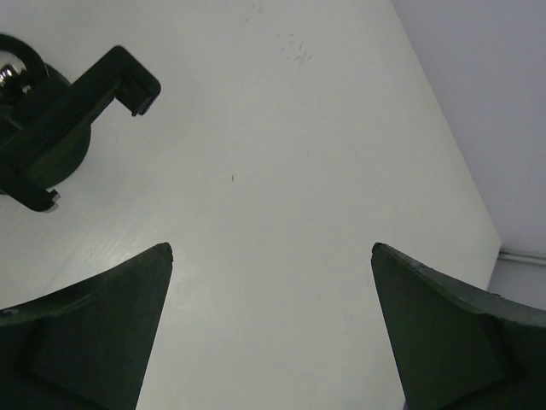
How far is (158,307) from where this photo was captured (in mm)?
132

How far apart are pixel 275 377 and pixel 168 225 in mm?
262

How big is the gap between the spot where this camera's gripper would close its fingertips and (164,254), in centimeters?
4.5

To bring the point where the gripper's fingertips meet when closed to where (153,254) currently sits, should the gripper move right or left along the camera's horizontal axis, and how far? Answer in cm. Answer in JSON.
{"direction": "left", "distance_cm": 4.5}

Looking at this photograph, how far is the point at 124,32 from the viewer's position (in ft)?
1.014

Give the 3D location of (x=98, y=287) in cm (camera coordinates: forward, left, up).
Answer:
(9.2, 4.9, -2.1)

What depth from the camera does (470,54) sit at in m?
0.561

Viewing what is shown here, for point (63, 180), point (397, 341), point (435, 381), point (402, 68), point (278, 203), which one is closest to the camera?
point (435, 381)

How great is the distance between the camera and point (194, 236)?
1.204ft

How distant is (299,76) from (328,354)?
1.347 feet

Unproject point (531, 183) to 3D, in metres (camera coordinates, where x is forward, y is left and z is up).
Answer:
(0.716, -0.557, 0.059)

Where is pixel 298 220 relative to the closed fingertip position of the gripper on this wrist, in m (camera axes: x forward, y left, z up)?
(0.311, -0.034, 0.003)

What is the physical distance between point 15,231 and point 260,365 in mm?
316

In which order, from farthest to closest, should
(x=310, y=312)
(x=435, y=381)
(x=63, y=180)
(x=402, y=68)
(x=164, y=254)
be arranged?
(x=402, y=68)
(x=310, y=312)
(x=63, y=180)
(x=164, y=254)
(x=435, y=381)

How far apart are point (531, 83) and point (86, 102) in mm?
672

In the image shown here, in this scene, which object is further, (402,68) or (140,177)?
(402,68)

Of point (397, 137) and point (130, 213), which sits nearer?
point (130, 213)

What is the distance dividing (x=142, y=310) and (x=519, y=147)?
2.550ft

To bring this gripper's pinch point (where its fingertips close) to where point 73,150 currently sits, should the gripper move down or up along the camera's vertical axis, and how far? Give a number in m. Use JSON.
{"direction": "up", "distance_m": 0.068}

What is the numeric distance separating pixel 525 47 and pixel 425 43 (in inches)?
5.82

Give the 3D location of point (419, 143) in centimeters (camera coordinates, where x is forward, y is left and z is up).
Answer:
(64.1, -27.8, 12.8)

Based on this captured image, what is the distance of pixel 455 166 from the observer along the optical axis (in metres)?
0.740

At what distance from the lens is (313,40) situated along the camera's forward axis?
456 millimetres

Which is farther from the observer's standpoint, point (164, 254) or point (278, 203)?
point (278, 203)

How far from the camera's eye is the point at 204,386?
388 mm

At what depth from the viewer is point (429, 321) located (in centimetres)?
9.2

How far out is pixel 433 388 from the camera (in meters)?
0.090
